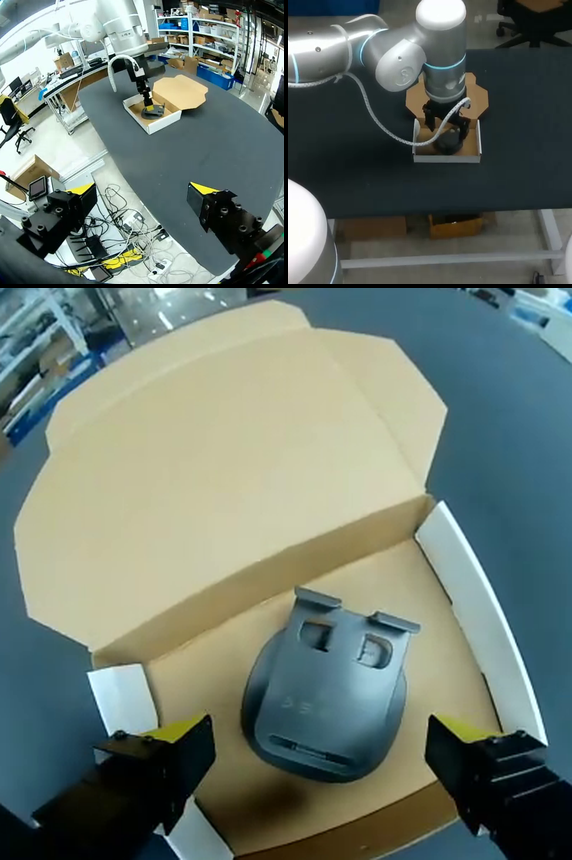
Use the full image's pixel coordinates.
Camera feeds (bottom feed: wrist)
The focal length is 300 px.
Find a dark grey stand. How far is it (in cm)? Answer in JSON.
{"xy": [323, 705], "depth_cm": 13.5}
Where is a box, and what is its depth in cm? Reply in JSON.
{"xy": [222, 480], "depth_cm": 12.6}
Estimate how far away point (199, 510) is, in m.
0.126
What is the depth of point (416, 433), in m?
0.131
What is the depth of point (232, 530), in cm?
12.8
